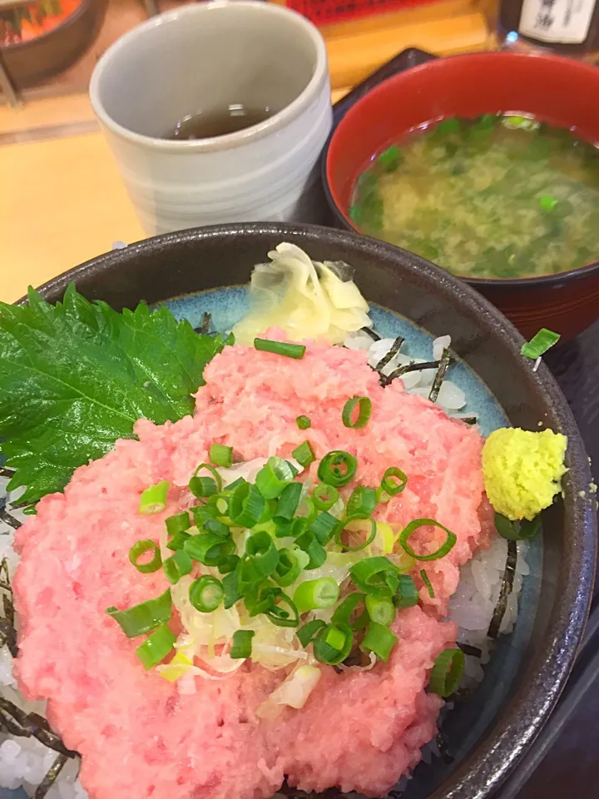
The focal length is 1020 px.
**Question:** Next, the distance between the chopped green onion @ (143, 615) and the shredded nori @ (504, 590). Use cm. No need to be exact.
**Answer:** About 10 cm, straight-line.

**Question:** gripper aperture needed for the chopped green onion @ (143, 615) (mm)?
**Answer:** 8 mm wide.

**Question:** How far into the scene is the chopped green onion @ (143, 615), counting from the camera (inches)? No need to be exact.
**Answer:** Estimated at 11 in.

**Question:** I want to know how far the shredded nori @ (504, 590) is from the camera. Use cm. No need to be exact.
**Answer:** Approximately 28 cm.

